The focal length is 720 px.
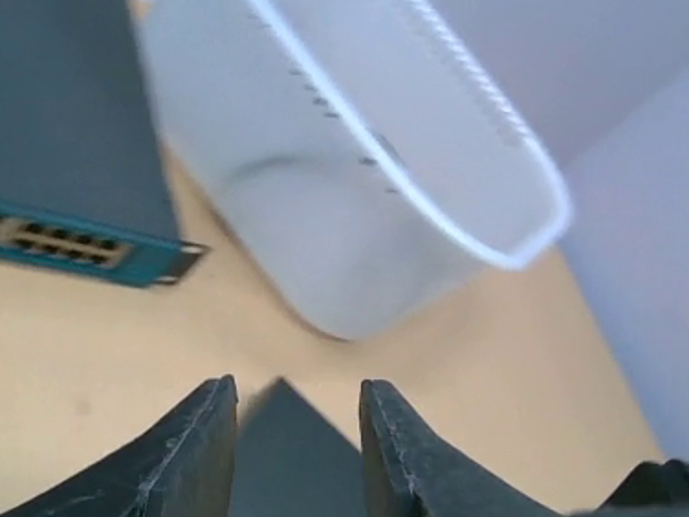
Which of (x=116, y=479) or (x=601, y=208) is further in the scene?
(x=601, y=208)

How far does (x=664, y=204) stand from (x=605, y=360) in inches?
8.59

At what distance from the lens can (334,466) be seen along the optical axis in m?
0.417

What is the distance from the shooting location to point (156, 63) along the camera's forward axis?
1.643ft

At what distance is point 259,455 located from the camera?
0.383 metres

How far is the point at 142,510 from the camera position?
82mm

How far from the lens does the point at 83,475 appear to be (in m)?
0.091

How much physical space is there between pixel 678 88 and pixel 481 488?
3.196 ft

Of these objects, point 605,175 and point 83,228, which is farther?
point 605,175

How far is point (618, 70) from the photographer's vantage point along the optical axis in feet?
2.970

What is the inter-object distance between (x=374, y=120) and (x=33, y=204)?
15.50 inches

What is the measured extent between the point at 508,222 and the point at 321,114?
9.88 inches

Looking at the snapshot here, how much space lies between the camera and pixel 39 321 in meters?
0.371

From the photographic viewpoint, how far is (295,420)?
418 millimetres

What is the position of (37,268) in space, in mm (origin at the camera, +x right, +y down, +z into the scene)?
(-169, 6, 390)

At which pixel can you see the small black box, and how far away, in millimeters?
(294, 505), 380 millimeters

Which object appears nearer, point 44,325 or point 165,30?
point 44,325

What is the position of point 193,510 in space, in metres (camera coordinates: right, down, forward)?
(-0.024, 0.040, 0.109)
